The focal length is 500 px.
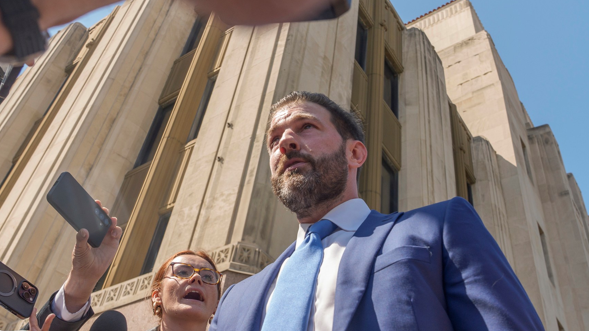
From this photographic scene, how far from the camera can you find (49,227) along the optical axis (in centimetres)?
961

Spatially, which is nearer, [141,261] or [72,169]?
[141,261]

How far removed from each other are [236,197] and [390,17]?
1171cm

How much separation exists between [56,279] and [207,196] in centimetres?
393

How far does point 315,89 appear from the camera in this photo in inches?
362

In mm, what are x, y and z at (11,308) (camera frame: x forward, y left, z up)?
(2658, 1477, -752)

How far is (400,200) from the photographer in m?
12.2

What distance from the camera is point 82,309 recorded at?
10.2 feet

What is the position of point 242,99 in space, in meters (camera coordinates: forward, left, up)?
(8.70, 0.88, 1.13)

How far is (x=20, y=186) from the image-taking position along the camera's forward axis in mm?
10761

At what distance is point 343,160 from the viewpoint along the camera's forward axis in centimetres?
250

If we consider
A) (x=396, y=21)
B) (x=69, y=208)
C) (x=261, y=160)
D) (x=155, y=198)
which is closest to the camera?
(x=69, y=208)

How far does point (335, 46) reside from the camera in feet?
35.5

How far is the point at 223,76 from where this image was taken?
9.96m

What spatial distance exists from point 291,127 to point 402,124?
12102 mm

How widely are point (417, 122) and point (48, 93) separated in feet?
36.6

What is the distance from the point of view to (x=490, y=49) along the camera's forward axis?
887 inches

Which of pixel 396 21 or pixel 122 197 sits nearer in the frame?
pixel 122 197

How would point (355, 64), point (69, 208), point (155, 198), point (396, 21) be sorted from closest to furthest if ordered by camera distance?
point (69, 208) → point (155, 198) → point (355, 64) → point (396, 21)

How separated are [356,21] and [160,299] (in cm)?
1047

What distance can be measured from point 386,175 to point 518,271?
6.31 meters

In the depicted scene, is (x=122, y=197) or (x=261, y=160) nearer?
(x=261, y=160)

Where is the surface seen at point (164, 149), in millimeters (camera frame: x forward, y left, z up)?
(9887, 2520, 294)
